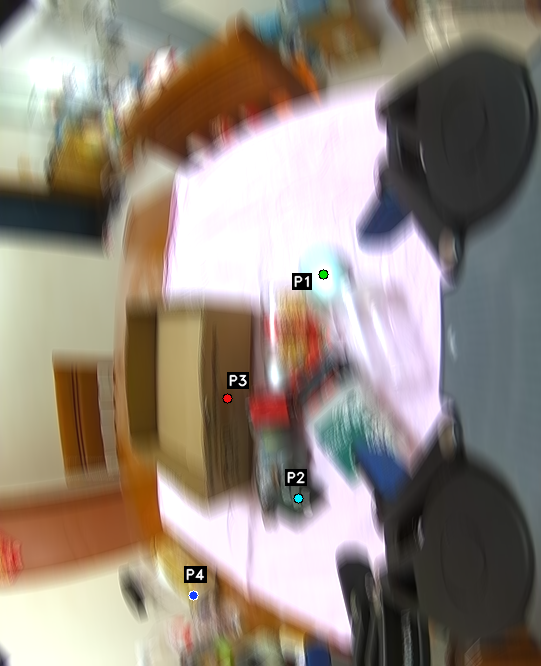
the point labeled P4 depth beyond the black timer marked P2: 9.5 centimetres
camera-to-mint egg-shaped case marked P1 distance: 29.9 centimetres
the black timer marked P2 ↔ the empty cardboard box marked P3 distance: 14.2 centimetres
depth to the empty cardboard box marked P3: 35.1 centimetres
